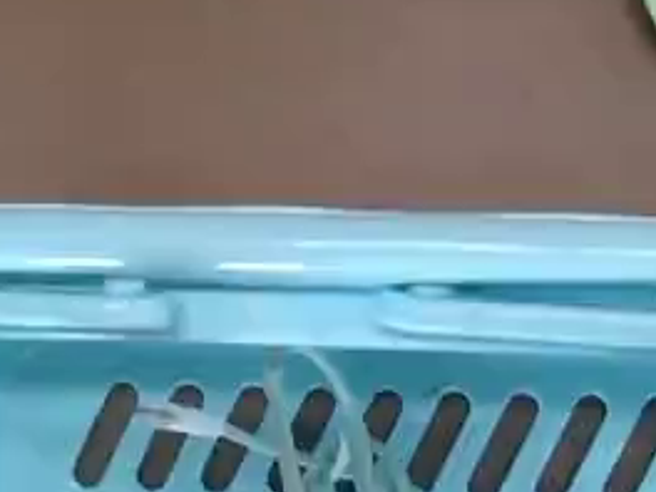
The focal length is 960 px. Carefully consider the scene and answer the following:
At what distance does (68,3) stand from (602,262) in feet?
0.785

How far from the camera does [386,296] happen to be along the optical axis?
136 millimetres

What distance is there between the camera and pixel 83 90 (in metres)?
0.319

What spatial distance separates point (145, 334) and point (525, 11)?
0.198 meters

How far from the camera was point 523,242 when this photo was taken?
5.16 inches

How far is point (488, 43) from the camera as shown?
0.997ft

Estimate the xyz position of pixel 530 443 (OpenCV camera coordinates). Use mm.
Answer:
(66, 64, 306)

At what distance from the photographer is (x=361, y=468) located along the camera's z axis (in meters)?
0.303

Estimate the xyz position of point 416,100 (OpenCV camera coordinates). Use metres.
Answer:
(0.028, -0.046, 0.306)

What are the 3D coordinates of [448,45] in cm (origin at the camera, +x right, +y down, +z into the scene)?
(3.8, -6.2, 30.5)

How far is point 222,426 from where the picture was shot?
12.51 inches

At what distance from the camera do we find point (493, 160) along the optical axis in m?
0.304

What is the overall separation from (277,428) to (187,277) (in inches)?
7.28

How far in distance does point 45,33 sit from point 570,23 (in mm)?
167

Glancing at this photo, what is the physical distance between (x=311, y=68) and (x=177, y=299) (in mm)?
181

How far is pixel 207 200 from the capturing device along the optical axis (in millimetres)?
314

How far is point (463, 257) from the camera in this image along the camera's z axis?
0.132 metres

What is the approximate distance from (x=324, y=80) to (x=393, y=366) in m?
0.094
